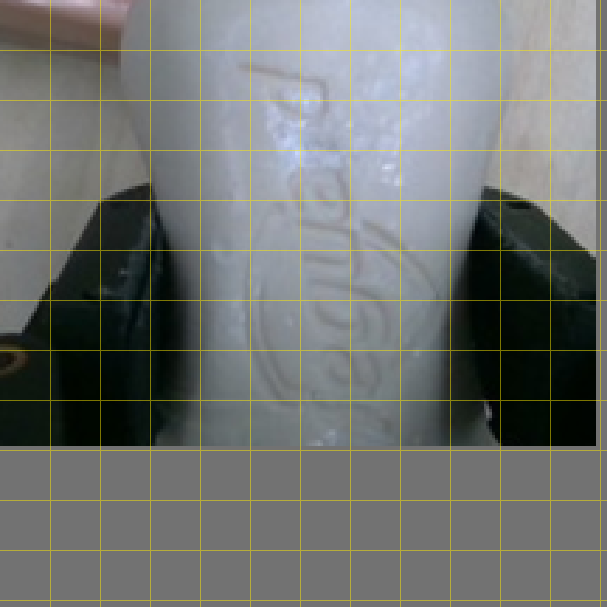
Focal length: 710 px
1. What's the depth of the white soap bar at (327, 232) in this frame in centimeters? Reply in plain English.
The camera depth at the white soap bar at (327, 232) is 7.2 centimetres.
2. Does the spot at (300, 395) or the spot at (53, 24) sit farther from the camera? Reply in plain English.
Between the spot at (300, 395) and the spot at (53, 24), the greater distance from the camera belongs to the spot at (53, 24).
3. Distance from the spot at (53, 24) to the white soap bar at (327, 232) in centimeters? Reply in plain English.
As the crow flies, the white soap bar at (327, 232) to the spot at (53, 24) is 9.0 centimetres.
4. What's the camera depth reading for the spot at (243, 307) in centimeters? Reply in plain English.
Looking through the camera, the spot at (243, 307) is about 7.2 centimetres away.
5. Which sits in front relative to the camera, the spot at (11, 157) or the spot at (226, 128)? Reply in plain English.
Weighing the spot at (11, 157) against the spot at (226, 128) for camera distance, the nearer is the spot at (226, 128).
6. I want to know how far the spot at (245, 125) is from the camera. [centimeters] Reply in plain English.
The camera sees the spot at (245, 125) at a depth of 7.1 centimetres.
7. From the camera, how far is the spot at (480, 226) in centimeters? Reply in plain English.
The camera sees the spot at (480, 226) at a depth of 8.6 centimetres.
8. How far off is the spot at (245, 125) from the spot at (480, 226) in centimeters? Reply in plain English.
The direct distance between the spot at (480, 226) and the spot at (245, 125) works out to 3.2 centimetres.
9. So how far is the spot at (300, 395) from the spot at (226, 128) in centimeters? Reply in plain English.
Straight-line distance, the spot at (300, 395) to the spot at (226, 128): 2.8 centimetres.
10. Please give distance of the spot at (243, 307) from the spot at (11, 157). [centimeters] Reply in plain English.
The distance separating the spot at (243, 307) and the spot at (11, 157) is roughly 10.8 centimetres.
